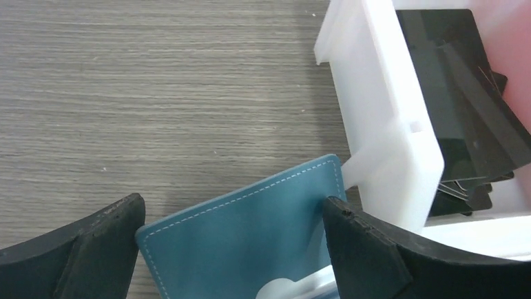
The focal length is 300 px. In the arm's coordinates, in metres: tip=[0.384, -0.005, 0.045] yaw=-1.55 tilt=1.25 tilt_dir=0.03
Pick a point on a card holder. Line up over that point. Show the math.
Card holder: pixel (244, 240)
Where the gripper would land: (233, 202)
Error right in the picture ≈ 0.006 m
Error up in the picture ≈ -0.019 m
Picture right, in the arm's axes = (cos(yaw), sin(yaw)) = (cos(-1.55), sin(-1.55)) = (0.021, -1.000)
Picture up, in the arm's axes = (-sin(yaw), cos(yaw)) = (1.000, 0.021)
Move = error right × picture right + error up × picture up = 0.006 × (0.021, -1.000) + (-0.019) × (1.000, 0.021) = (-0.019, -0.006) m
Target = tip + move = (0.384, -0.005) + (-0.019, -0.006) = (0.365, -0.011) m
Length of the move = √((-0.019)² + (-0.006)²) = 0.01992 m
Already lined up (within 0.02 m)? 0.01992 < 0.02, so yes
